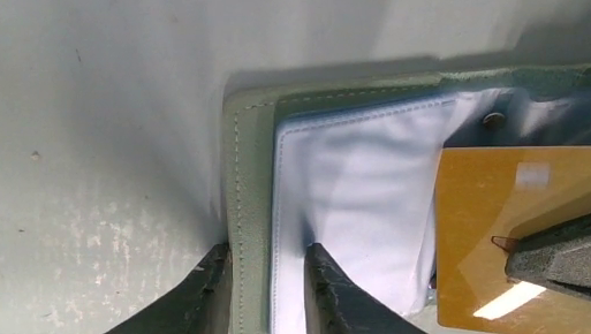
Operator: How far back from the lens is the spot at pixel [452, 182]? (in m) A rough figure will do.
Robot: 0.16 m
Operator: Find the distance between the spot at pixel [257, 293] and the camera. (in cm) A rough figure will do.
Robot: 16 cm
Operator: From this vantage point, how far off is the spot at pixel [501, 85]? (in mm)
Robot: 143 mm
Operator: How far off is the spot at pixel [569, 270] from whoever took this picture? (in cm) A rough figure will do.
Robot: 15 cm
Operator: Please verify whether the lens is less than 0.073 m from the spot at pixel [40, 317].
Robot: No
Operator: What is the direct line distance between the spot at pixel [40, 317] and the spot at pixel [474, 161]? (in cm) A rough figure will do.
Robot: 14 cm
